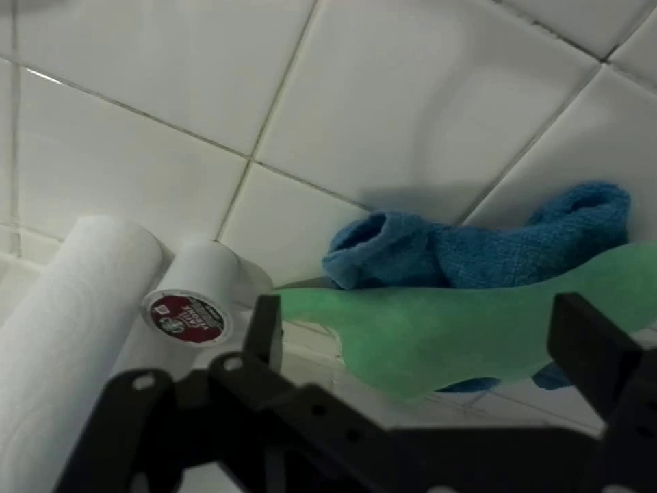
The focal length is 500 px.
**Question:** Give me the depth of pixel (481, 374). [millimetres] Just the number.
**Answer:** 253

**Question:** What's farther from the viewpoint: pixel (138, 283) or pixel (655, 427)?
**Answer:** pixel (138, 283)

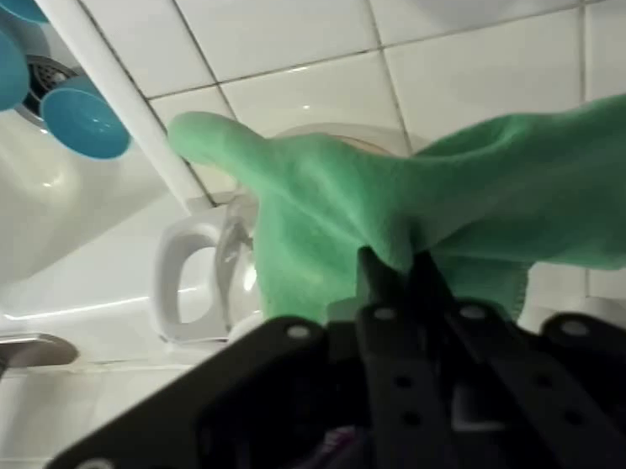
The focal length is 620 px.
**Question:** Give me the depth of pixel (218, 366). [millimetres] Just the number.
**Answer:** 110

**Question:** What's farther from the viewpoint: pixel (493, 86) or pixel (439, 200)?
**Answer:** pixel (493, 86)

